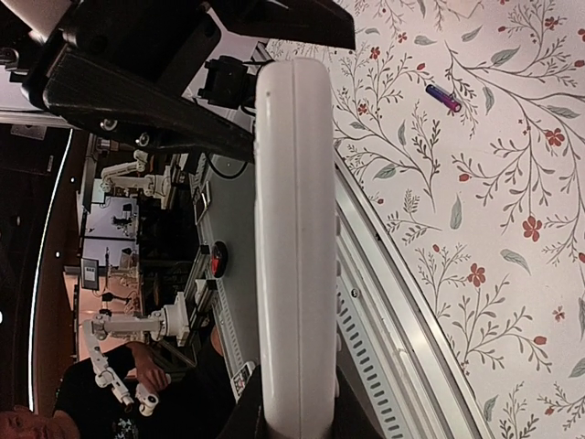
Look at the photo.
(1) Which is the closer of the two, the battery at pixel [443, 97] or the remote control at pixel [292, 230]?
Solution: remote control
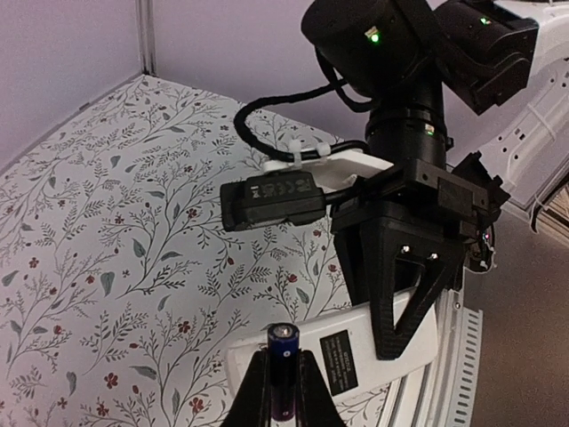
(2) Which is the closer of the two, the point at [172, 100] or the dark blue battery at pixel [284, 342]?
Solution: dark blue battery at pixel [284, 342]
